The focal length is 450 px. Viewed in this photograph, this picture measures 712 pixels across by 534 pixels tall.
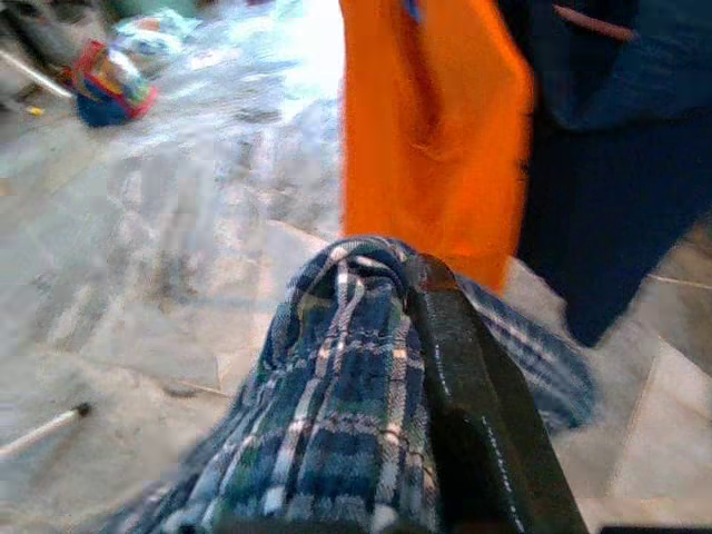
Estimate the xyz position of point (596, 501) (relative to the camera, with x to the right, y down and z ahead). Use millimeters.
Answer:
(392, 388, 736)

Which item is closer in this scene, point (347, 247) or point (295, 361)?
point (295, 361)

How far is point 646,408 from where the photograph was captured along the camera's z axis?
808mm

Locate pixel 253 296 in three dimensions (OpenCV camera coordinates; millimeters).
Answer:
(-246, 82, 1089)

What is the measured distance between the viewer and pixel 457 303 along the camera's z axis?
7.6 centimetres

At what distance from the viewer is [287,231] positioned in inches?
47.41

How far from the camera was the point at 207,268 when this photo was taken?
3.842 feet

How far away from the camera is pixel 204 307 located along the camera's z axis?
3.588ft

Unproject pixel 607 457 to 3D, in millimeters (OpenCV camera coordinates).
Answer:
(431, 334, 772)

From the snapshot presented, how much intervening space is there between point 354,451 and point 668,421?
949 millimetres

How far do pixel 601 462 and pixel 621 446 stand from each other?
4.7cm

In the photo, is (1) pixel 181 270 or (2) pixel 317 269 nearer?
(2) pixel 317 269

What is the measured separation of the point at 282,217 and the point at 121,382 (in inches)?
21.84

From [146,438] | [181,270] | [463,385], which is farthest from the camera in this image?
[181,270]

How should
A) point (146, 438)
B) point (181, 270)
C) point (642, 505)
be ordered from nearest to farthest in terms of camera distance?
point (642, 505) < point (146, 438) < point (181, 270)

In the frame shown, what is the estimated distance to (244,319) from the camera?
1052 millimetres

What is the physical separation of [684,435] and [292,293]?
0.934 m

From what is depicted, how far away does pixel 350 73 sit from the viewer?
1.451 ft

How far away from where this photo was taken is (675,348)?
2.814ft

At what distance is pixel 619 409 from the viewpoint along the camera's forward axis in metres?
0.813

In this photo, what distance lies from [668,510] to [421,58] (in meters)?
0.789

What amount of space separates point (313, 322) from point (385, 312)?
16mm

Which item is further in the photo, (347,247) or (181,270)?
(181,270)
